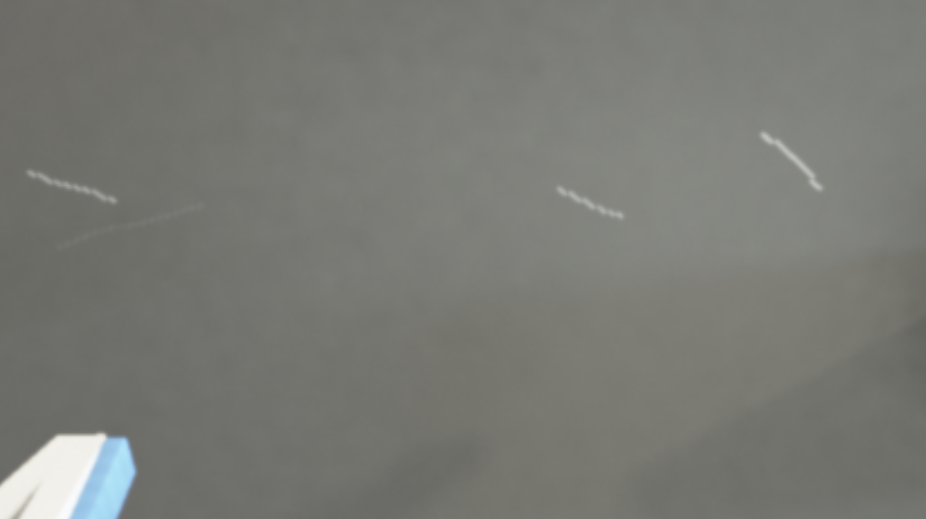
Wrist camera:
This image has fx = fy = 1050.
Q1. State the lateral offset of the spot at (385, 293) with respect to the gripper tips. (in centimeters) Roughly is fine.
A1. left by 3

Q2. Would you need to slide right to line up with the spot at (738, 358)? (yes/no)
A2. Yes

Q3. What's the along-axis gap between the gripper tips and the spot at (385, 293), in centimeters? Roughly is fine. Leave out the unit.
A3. 5

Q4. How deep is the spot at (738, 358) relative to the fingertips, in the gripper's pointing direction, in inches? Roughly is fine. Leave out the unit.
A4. 2

